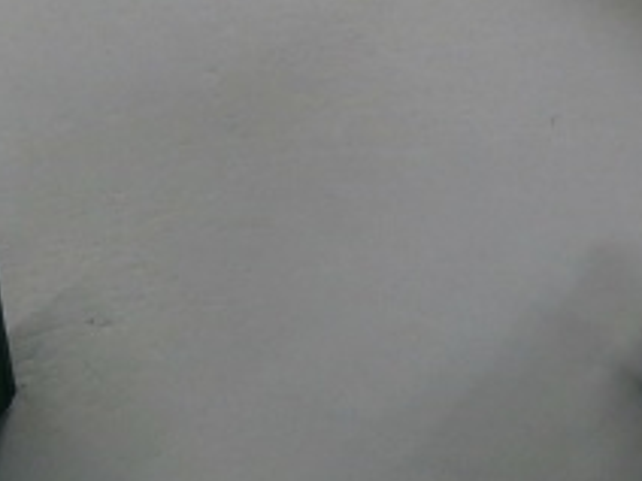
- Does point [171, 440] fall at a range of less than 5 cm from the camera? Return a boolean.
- false
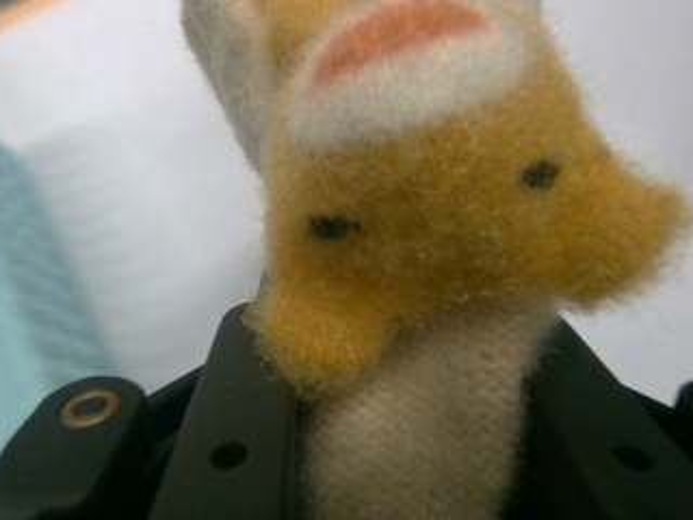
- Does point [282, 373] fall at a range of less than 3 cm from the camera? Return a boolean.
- false
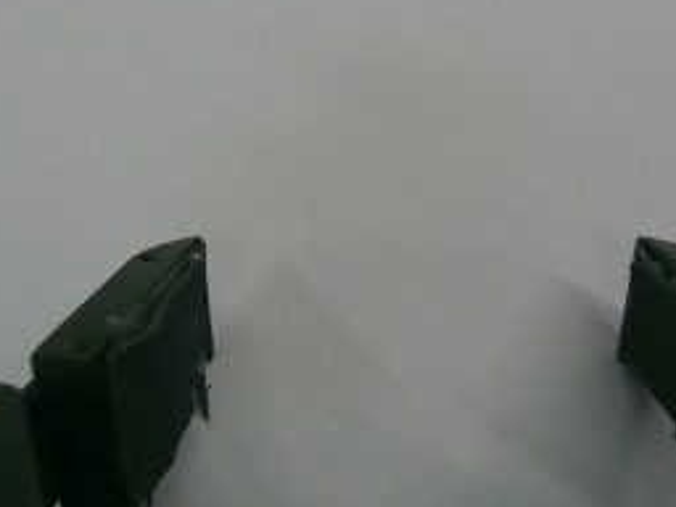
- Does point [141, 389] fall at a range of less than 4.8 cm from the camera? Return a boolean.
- false
